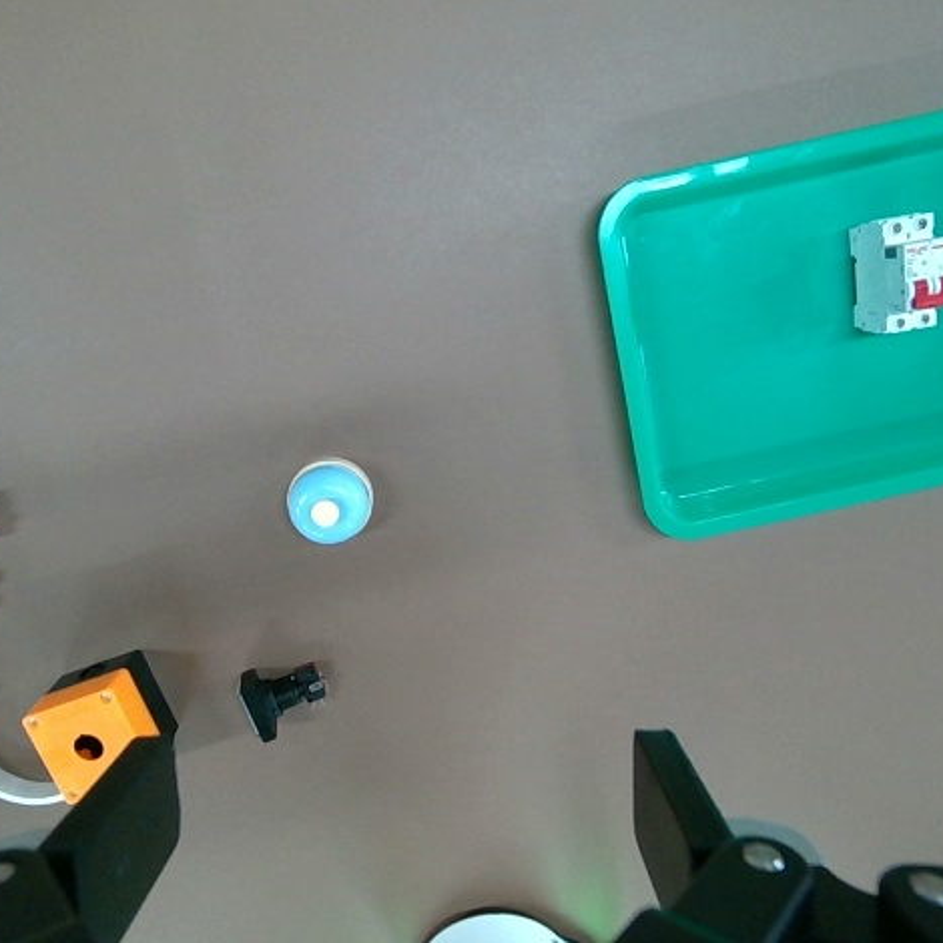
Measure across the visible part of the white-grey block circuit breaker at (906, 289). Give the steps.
Physical span: about 7.7 cm
Edges: (898, 217), (911, 331)
Span in pixels = sqrt((911 - 898)^2 + (331 - 217)^2) = 115 px
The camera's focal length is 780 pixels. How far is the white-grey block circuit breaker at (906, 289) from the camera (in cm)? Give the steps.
Depth = focal length * physical span / span in pixels = 780 * 7.7 / 115 = 52.2 cm
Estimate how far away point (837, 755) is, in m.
0.664
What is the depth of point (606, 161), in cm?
54.6
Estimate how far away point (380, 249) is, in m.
0.555
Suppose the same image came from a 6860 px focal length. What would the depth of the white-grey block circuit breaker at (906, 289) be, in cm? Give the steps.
Depth = focal length * physical span / span in pixels = 6860 * 7.7 / 115 = 459.3 cm
